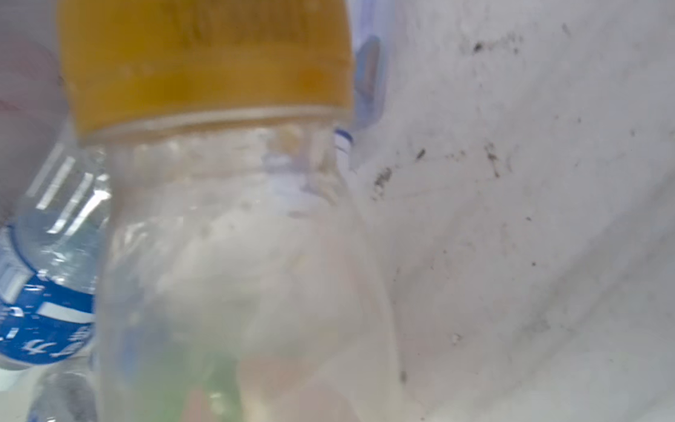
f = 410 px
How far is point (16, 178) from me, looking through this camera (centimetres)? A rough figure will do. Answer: 18 cm
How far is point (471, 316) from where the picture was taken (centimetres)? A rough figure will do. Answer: 16 cm
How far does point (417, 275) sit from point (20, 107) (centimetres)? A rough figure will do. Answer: 19 cm
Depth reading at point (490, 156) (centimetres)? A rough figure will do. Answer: 17 cm
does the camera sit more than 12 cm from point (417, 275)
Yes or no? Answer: Yes
